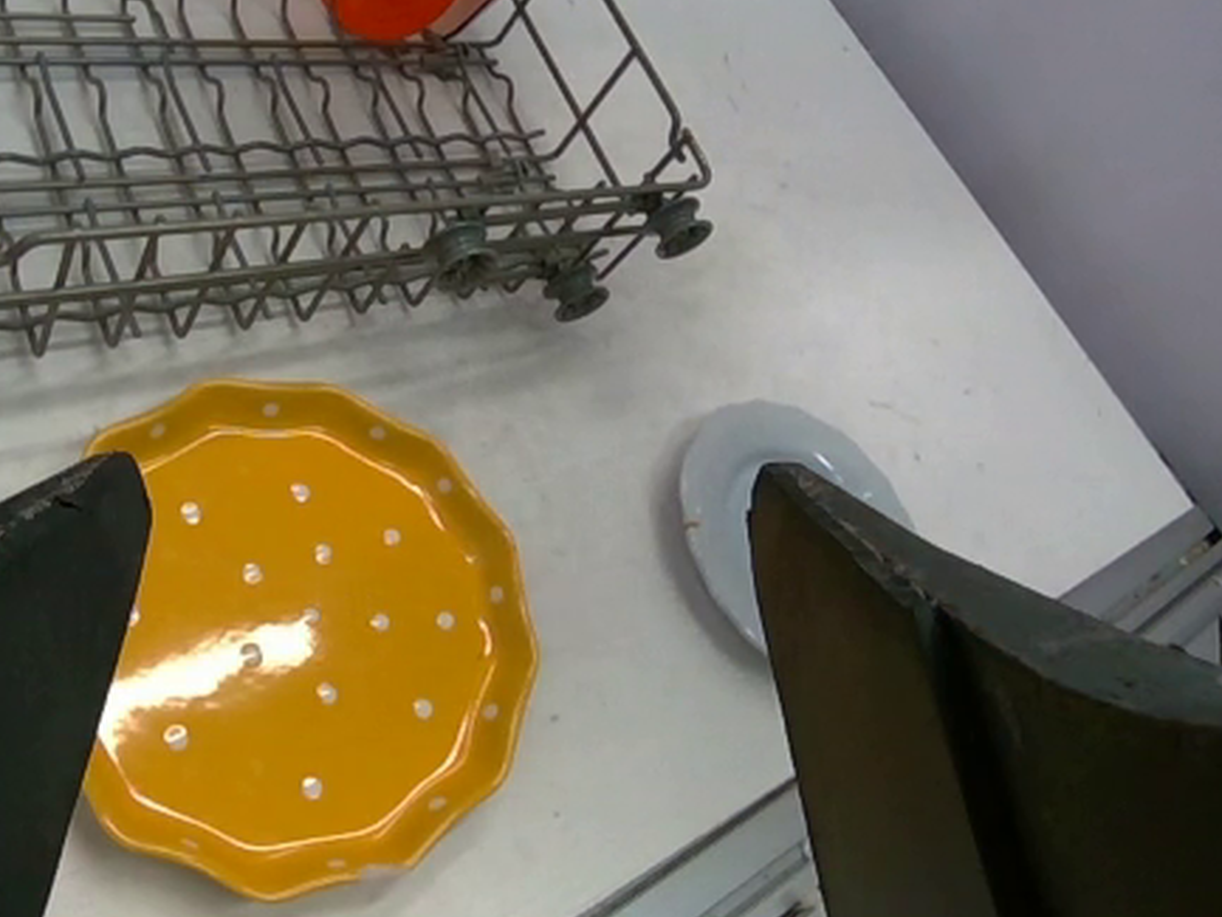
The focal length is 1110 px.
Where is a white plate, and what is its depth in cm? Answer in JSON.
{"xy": [743, 435], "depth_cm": 56.6}
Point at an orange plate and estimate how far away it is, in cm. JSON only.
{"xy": [323, 675], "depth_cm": 41.7}
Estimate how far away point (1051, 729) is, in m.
0.070
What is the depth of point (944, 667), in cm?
8.6
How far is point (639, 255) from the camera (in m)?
0.627
